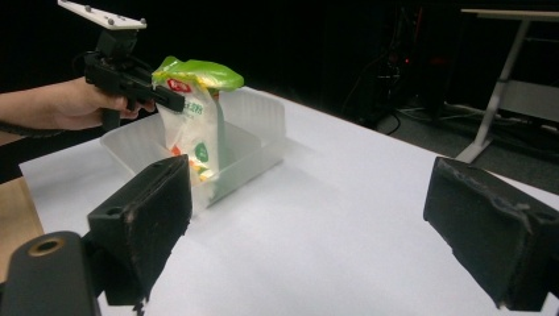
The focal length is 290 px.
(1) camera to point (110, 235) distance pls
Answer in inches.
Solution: It's about 2.4 in away.
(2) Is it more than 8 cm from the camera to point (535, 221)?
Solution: no
